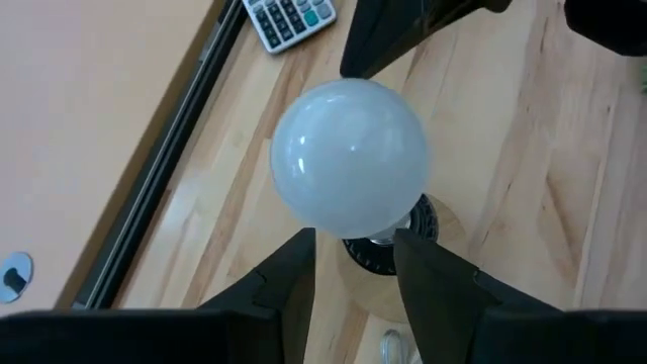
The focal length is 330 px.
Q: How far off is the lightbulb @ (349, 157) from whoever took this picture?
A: About 10 cm from the camera.
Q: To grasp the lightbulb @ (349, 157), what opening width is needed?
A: 5 cm, roughly.
